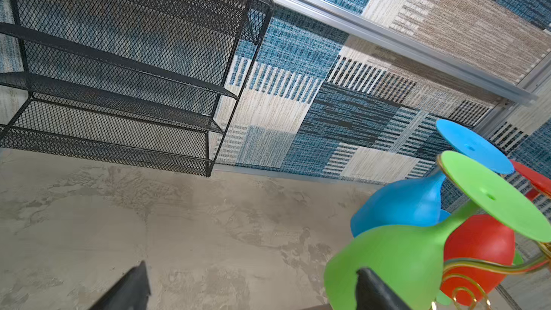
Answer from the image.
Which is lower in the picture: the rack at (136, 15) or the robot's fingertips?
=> The robot's fingertips are lower in the picture.
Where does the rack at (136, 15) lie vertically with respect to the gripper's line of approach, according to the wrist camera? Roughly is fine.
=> A correction of 69 mm up.
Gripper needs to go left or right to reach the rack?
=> That's left.
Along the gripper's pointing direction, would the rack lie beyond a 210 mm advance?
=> Yes.
